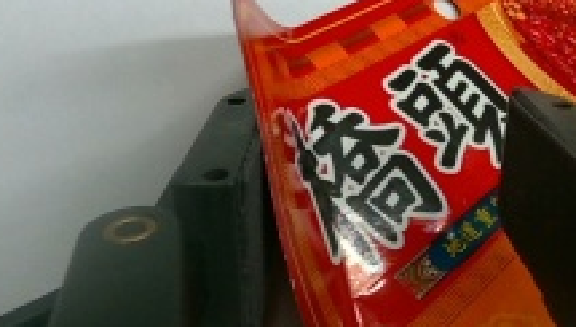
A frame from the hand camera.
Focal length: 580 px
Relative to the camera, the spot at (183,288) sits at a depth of 7 cm.
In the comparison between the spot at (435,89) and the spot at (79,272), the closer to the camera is the spot at (79,272).
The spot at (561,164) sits 8 cm from the camera.
